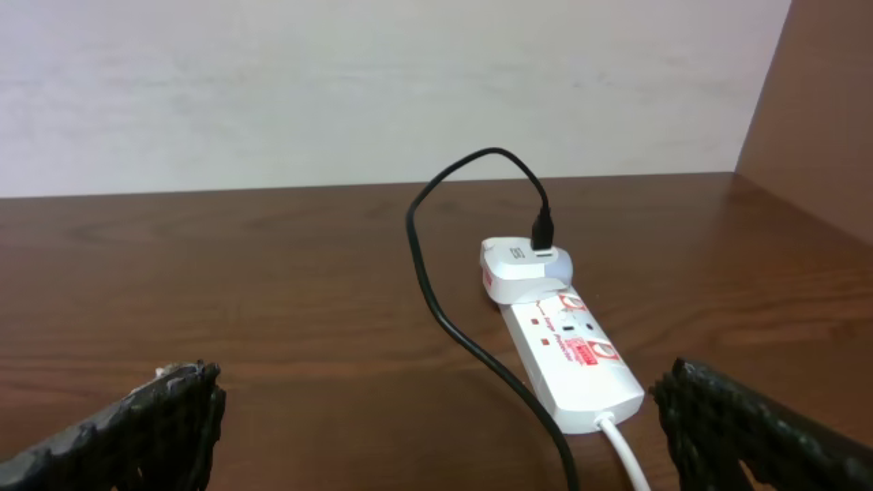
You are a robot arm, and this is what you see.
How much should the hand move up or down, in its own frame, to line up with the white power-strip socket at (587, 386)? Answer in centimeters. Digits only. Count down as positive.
12.5
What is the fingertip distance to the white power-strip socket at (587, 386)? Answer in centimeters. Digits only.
21.2
